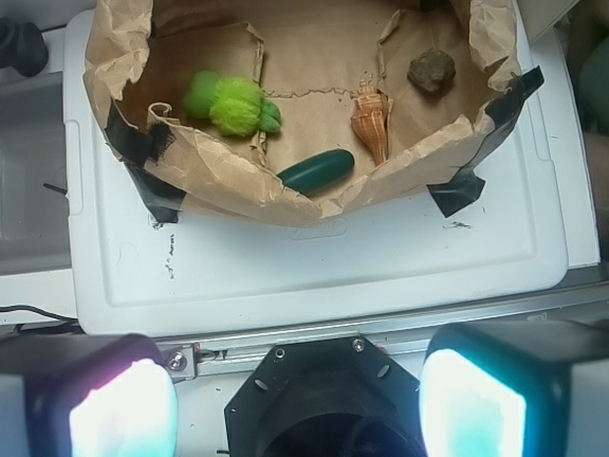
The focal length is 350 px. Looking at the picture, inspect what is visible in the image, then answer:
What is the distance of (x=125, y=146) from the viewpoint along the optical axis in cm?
17.3

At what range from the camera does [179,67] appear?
29.5 cm

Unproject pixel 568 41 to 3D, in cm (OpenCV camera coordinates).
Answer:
(25.3, -17.8, 31.8)

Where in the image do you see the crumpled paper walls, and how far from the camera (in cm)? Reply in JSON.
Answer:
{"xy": [278, 193], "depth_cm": 16.7}

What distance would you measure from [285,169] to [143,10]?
0.480 ft

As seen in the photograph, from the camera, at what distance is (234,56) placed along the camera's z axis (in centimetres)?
29.6

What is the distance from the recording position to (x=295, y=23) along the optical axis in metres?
0.303

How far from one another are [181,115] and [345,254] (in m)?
0.182

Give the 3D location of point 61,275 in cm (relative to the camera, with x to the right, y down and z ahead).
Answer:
(-21.8, 4.2, 29.2)

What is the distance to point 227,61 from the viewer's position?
0.970 ft

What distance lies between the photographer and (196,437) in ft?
0.901

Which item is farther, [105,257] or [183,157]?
[105,257]

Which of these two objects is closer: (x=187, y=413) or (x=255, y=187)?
(x=255, y=187)

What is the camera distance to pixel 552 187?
301 mm

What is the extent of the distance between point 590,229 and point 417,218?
160 mm

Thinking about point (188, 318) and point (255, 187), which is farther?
point (188, 318)

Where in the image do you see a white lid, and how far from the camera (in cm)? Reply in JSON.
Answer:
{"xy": [310, 261], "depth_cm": 28.8}

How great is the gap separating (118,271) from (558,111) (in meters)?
0.411

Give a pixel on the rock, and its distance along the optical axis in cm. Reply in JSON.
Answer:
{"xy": [430, 72], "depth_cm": 28.1}

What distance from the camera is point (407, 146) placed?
0.937ft
